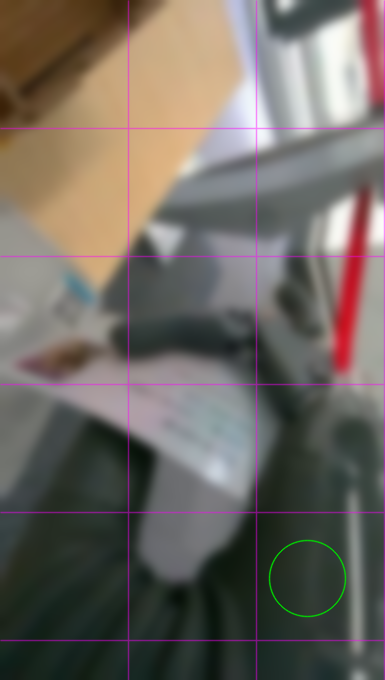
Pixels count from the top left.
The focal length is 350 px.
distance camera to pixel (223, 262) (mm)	2032
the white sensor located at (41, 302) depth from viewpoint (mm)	167
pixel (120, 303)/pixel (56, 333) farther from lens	pixel (120, 303)
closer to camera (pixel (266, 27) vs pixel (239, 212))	pixel (239, 212)
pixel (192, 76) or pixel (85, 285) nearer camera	pixel (85, 285)
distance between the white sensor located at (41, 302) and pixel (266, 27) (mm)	3404
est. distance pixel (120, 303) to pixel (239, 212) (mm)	532
